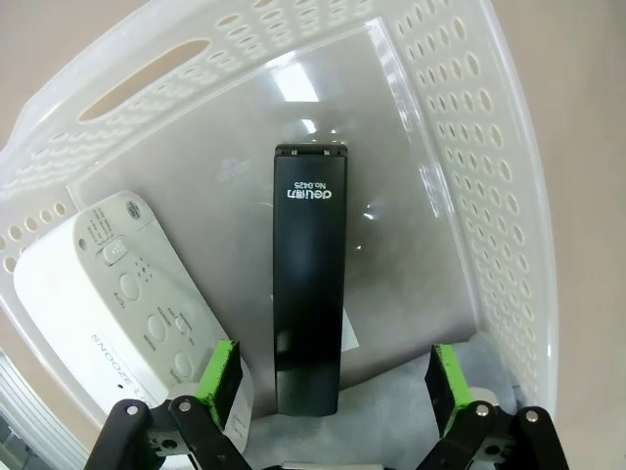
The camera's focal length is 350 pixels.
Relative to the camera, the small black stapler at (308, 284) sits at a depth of 0.143 m.
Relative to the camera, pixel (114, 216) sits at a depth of 0.136 m.
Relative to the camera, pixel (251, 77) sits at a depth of 0.153 m.
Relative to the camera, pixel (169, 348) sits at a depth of 0.139 m.
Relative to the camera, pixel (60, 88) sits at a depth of 0.087 m.
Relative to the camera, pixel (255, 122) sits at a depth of 0.161 m.
